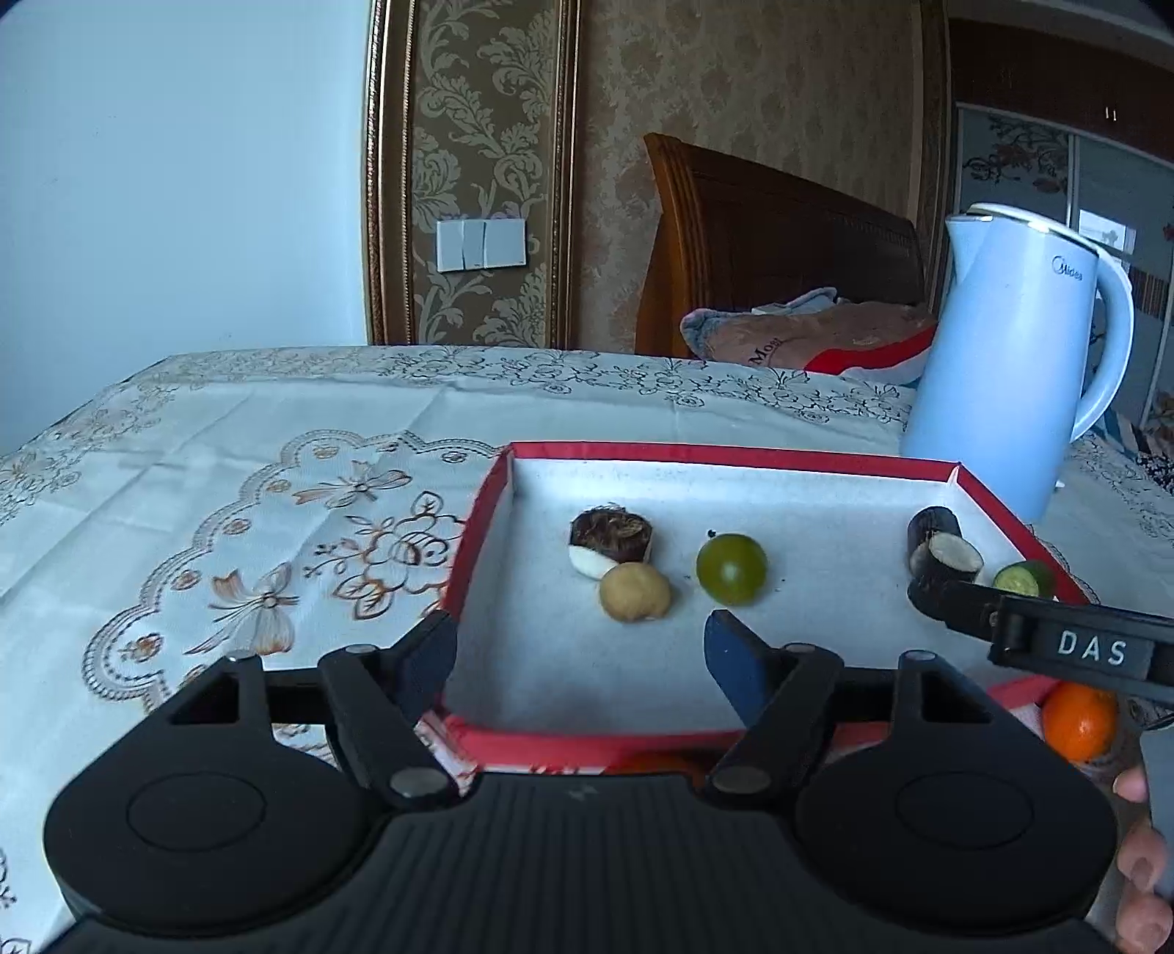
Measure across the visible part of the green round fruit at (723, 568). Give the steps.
True size: about 3.4 cm
Opposite edges: (695, 566), (767, 572)
Size in the image = sqrt((767 - 695)^2 + (572 - 566)^2) = 72 px
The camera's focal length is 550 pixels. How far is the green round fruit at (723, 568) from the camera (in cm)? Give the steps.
Depth = focal length * true size / size in the image = 550 * 3.4 / 72 = 26.0 cm
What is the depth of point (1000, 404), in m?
0.315
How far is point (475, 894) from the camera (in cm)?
4.2
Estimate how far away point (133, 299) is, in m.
0.653
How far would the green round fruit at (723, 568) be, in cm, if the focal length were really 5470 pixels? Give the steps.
Depth = focal length * true size / size in the image = 5470 * 3.4 / 72 = 258.3 cm
